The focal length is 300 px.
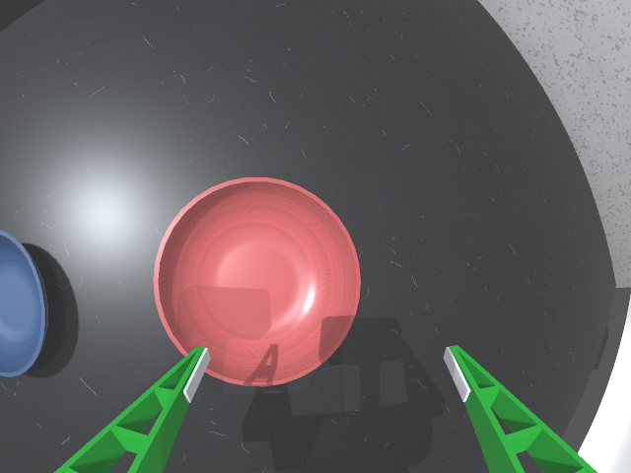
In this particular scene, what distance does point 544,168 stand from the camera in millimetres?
380

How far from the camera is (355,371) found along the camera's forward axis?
0.226 meters

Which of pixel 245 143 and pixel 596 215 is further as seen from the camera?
pixel 596 215

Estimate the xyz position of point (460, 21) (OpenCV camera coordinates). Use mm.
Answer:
(245, -363, 363)

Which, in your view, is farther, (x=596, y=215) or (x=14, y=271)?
(x=596, y=215)

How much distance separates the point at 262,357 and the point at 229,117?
0.183m

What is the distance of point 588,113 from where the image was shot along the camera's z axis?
390 mm

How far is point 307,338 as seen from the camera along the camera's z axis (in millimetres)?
201

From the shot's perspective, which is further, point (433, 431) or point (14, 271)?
point (433, 431)

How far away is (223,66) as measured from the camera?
0.218 m

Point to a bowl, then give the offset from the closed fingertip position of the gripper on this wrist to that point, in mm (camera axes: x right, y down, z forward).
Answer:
[257,281], offset (-45, -10, 110)

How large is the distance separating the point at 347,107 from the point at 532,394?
0.471m

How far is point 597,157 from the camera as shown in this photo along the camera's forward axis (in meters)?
0.422

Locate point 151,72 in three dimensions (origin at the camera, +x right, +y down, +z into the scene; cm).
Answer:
(-13.9, -13.9, 19.6)

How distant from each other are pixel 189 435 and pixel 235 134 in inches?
9.31

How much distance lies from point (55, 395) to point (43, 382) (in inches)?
0.54

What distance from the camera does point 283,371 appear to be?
181 millimetres

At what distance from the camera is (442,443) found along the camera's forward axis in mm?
250
